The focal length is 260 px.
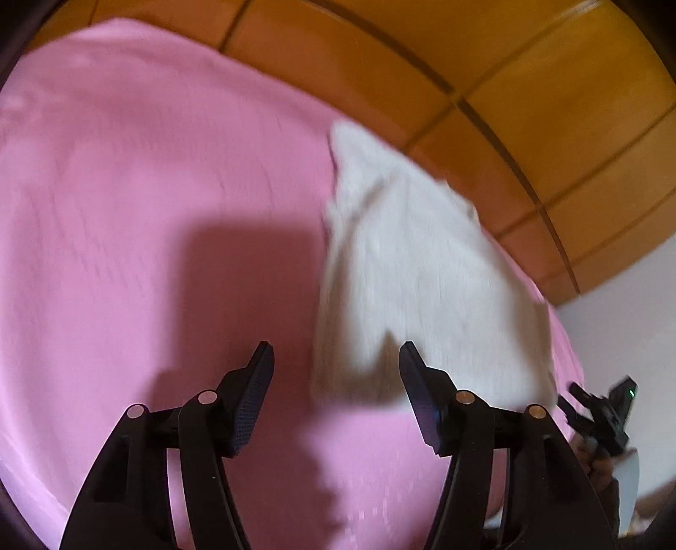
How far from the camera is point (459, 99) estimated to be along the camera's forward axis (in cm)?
32.6

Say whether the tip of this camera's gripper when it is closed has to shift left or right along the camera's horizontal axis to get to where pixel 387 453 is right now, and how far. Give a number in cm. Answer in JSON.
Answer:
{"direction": "right", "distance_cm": 3.4}

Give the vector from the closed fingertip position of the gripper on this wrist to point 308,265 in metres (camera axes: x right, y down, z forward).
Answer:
(-0.016, -0.043, 0.030)

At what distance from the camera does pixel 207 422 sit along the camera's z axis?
0.204 feet

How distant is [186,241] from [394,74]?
39.9cm

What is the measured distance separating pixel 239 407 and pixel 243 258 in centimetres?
8.3

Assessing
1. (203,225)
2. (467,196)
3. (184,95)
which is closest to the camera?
(203,225)

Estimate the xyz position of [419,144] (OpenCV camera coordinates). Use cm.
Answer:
(15.8, -25.1, 41.7)

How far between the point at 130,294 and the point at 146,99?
17.4cm

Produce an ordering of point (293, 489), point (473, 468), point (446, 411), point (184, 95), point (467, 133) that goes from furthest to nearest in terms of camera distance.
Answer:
point (467, 133) → point (184, 95) → point (293, 489) → point (446, 411) → point (473, 468)

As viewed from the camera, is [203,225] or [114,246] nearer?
[114,246]

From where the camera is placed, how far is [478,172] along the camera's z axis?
44.5 cm

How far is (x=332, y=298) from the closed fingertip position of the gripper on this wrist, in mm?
33

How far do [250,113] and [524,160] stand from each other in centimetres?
51.7

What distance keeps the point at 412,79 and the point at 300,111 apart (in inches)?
8.38

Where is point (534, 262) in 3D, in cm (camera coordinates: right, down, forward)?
(63.6, -5.6, 64.4)

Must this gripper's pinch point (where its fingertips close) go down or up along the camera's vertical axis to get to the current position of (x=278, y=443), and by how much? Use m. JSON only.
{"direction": "down", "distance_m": 0.042}

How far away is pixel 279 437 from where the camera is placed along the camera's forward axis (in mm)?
105

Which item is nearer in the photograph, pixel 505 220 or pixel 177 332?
pixel 177 332

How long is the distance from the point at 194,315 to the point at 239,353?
2.7 cm

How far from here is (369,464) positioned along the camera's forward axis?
124mm

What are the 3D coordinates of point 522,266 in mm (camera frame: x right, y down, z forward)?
(605, -41, 674)

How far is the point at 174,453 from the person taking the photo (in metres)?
0.07

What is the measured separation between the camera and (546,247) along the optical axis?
580 mm

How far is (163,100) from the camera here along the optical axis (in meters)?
0.14

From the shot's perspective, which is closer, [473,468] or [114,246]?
[473,468]

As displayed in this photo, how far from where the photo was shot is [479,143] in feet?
1.28
